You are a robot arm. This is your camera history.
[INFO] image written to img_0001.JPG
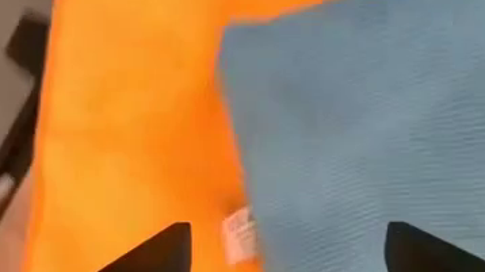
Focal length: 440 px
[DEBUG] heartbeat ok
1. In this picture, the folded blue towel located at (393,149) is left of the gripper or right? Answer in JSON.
{"result": "right"}
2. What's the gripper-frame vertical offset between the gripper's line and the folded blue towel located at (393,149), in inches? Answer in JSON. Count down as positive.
{"down_in": -0.3}
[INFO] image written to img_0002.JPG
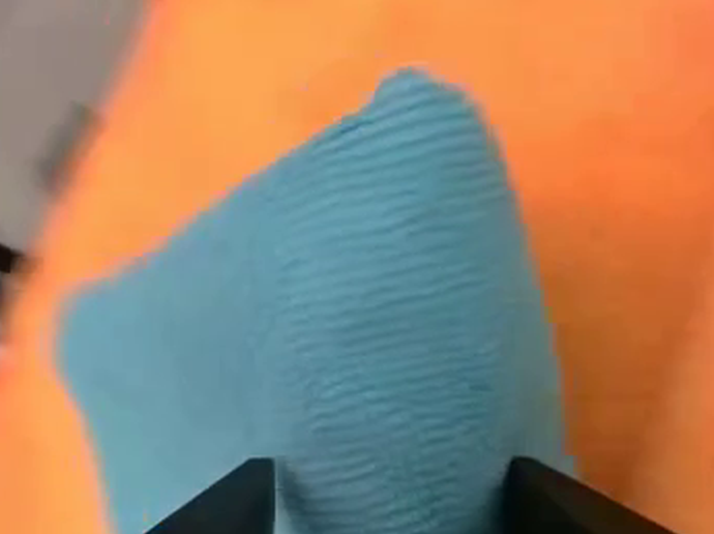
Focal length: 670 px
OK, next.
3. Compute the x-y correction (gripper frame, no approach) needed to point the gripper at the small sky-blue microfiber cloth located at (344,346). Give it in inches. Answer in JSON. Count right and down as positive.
{"right_in": -0.4, "down_in": -0.9}
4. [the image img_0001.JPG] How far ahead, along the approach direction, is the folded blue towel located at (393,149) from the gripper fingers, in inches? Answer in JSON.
{"result_in": 1.7}
